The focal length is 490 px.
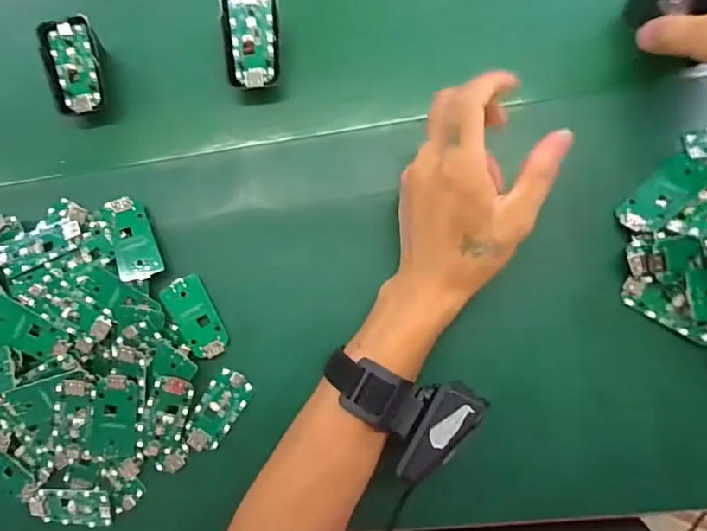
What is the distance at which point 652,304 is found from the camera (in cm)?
37.2

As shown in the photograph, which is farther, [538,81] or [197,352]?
[538,81]

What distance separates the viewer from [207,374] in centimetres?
35.8

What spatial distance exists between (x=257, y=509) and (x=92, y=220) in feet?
0.802

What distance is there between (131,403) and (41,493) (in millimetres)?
107

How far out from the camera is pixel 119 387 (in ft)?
1.092

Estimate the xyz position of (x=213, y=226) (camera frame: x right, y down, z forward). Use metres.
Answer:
(-0.110, -0.030, 0.371)

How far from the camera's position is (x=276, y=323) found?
370 millimetres

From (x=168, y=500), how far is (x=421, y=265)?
0.258 m

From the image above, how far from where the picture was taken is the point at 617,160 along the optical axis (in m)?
0.409

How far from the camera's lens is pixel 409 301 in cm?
32.3

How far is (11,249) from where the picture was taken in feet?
1.128

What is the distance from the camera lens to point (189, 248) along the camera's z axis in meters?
0.368

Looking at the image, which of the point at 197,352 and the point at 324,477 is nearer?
the point at 324,477

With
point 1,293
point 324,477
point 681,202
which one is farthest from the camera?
point 681,202

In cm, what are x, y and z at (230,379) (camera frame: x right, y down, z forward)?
(-9.5, 8.6, 36.0)

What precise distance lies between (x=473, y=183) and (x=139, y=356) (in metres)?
0.252

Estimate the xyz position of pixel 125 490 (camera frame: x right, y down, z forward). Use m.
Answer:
(-0.176, 0.173, 0.351)

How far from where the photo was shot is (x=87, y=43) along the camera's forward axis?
1.211 ft

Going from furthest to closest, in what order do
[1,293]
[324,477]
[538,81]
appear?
[538,81], [1,293], [324,477]

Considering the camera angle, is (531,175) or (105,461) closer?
(531,175)

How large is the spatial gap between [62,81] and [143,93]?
507mm
